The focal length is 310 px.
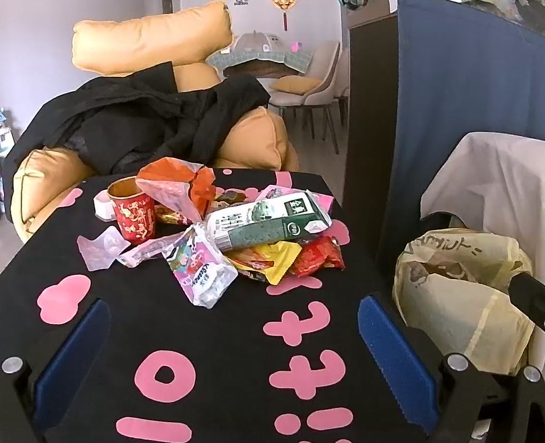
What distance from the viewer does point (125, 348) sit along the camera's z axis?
0.27 metres

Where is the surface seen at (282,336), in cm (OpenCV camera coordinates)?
(1.2, 11.8, 30.3)

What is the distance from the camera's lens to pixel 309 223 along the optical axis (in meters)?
0.38

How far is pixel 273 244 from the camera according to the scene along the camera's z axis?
1.325ft

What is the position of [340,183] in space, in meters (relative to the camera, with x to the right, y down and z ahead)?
(0.449, -0.250, 2.010)

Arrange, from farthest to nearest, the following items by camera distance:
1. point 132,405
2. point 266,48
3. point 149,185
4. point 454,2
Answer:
point 266,48
point 454,2
point 149,185
point 132,405

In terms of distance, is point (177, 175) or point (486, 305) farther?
point (177, 175)

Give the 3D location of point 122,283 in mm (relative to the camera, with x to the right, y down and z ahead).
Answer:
(-185, 78, 349)

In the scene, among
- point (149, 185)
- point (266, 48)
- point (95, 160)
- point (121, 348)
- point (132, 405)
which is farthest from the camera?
point (266, 48)

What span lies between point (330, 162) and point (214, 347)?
2156mm

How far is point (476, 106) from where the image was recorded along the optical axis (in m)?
0.52

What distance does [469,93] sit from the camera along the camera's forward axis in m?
0.51

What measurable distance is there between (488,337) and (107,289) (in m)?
0.45

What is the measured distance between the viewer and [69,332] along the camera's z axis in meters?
0.07

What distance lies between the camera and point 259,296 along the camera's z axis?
0.35 meters

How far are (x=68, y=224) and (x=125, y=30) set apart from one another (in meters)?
0.90

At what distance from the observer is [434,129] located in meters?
0.55

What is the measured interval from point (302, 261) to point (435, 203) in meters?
0.41

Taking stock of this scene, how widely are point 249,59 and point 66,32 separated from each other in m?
1.84

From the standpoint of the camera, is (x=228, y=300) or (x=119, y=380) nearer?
(x=119, y=380)

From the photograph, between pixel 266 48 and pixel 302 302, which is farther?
pixel 266 48

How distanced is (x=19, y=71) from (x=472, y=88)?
2.77 metres

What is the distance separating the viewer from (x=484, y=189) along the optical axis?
0.48 metres
